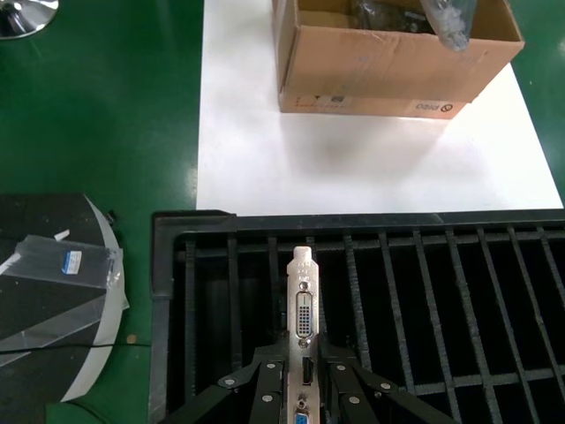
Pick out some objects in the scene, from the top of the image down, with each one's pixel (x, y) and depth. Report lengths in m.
1. brown cardboard box: [324, 64], 0.461 m
2. clear plastic bag: [39, 258], 0.826 m
3. black slotted plastic crate: [464, 312], 0.347 m
4. clear plastic bag: [56, 328], 0.782 m

